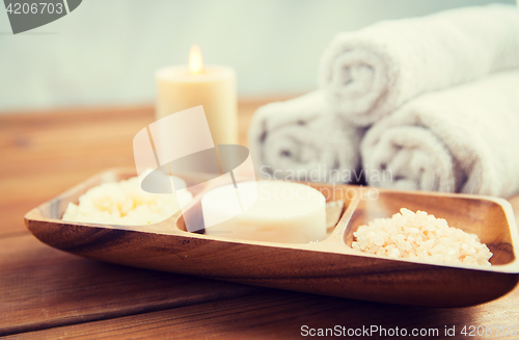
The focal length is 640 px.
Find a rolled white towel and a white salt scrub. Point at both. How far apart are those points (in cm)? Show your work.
Rolled white towel: at (303, 141), depth ≈ 53.6 cm
White salt scrub: at (420, 239), depth ≈ 37.6 cm
Difference across the image ≈ 8.7 cm
Depth difference = 53.6 − 37.6 = 16.0 cm
Distance = √(difference across the image² + depth difference²) = √(8.7² + 16.0²) = 18.2 cm
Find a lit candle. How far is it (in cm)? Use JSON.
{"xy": [200, 94], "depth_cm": 53.0}
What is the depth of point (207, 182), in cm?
47.1
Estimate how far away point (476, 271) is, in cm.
33.4
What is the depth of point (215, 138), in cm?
54.5
